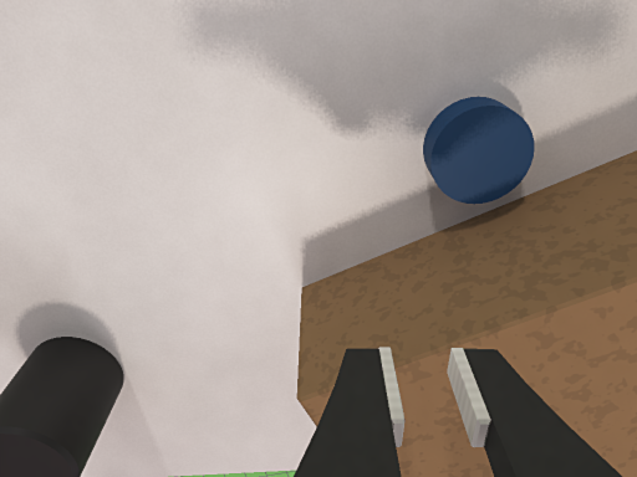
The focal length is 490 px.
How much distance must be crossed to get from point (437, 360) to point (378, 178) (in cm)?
6.0

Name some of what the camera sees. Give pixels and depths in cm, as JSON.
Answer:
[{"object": "box", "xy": [506, 297], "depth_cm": 12.1}, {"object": "cylinder", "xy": [57, 408], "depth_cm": 15.4}, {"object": "cap", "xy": [478, 149], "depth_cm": 13.6}]

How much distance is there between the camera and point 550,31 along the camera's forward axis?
13.2 cm

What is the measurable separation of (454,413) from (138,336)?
117 millimetres

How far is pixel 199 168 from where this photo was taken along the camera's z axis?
5.91 inches

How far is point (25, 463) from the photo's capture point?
149 mm

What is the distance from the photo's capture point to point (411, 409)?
0.126m

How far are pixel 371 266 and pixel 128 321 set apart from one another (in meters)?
0.091

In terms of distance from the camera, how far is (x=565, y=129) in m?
0.145

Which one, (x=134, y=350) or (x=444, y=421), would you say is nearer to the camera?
(x=444, y=421)

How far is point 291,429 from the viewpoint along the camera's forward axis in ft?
0.674

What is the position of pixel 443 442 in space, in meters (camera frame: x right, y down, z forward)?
(0.034, 0.056, 0.133)

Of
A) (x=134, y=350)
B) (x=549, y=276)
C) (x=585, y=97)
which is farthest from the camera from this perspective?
(x=134, y=350)

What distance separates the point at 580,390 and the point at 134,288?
0.464 feet

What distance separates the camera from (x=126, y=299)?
174 mm

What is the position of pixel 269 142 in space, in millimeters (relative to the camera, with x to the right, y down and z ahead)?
(-15, -29, 146)

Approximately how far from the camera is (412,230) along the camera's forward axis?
0.161 metres
